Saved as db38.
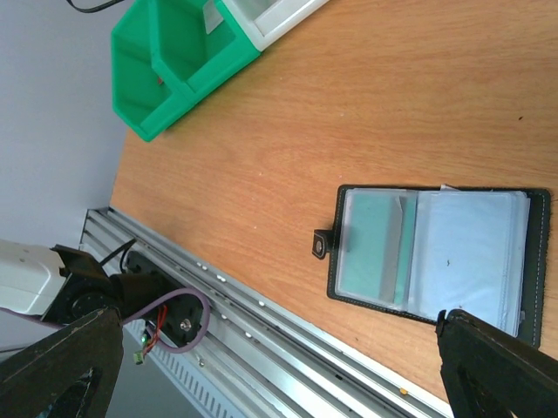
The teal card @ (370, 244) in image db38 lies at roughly 28.6 centimeters from the camera.
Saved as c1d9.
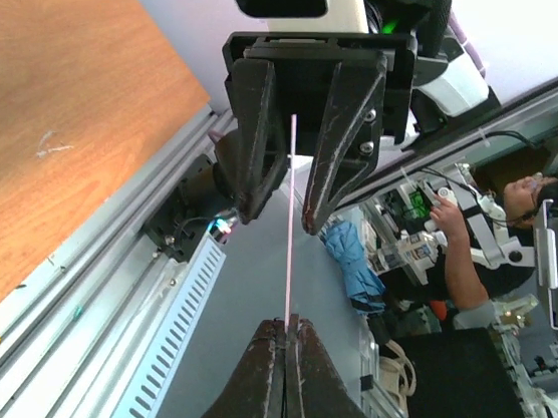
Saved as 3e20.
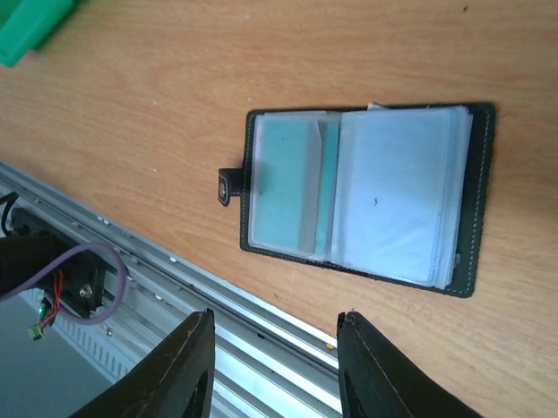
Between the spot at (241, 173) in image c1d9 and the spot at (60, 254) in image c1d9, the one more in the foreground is the spot at (241, 173) in image c1d9.
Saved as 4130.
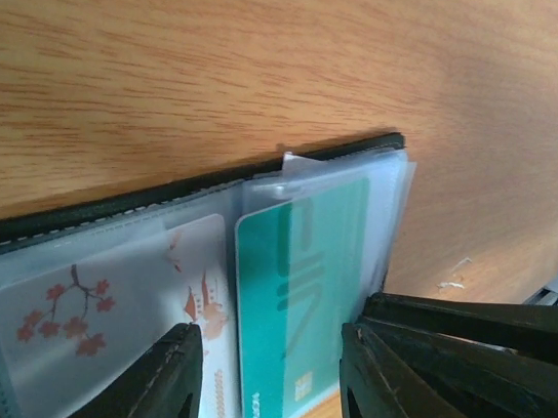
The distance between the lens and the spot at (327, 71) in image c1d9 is 18.9 centimeters.
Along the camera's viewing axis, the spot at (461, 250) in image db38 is 23.9 centimeters out.
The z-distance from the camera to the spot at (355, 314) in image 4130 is 15.8 centimeters.
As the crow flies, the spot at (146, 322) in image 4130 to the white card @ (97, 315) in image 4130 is 1.3 centimeters.
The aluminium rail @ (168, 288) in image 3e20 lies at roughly 32.3 centimeters from the camera.
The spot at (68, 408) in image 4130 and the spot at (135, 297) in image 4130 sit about 2.7 centimeters from each other.
